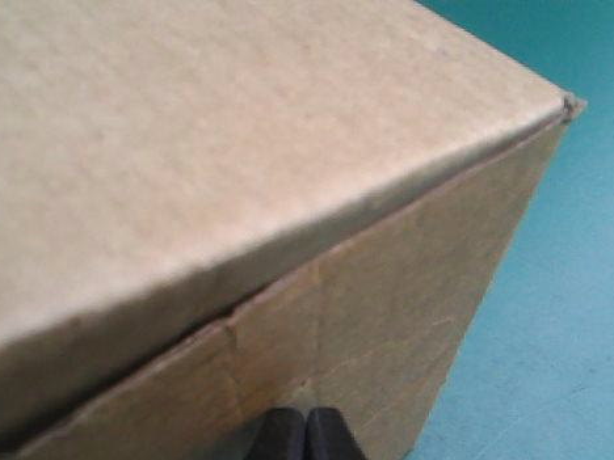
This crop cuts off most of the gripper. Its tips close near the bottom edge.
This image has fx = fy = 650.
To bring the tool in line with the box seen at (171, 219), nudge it left.
